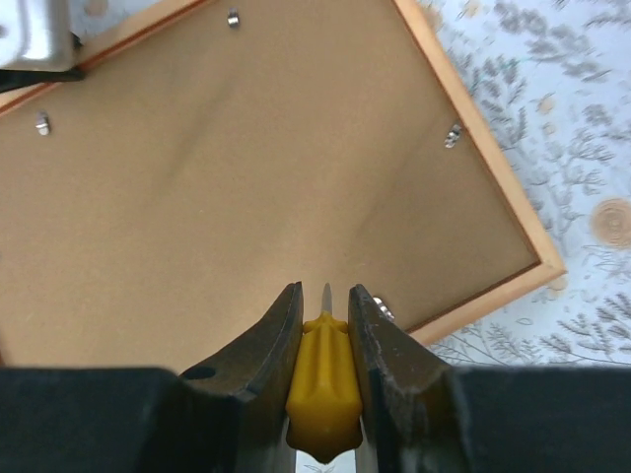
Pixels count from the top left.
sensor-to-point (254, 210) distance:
33.6 centimeters
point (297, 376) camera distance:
9.6 centimeters
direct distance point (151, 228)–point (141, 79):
12.2 centimeters
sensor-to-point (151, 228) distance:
34.0 centimeters
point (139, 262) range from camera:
33.9 centimeters
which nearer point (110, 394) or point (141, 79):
point (110, 394)
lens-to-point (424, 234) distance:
33.1 centimeters
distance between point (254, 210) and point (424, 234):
13.4 centimeters
